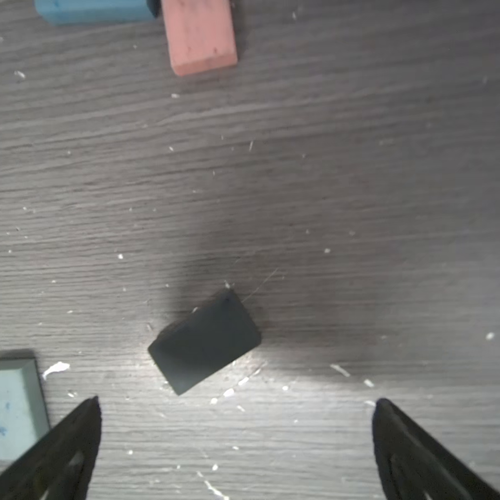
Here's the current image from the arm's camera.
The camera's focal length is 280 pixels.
the black eraser near (201,342) real width ... 2.5 cm
the light blue rectangular eraser near (15,412) observed depth ... 13.2 cm
distance the black eraser near (201,342) to the light blue rectangular eraser near (15,412) ... 9.8 cm
object length the black eraser near (201,342) ... 4.4 cm
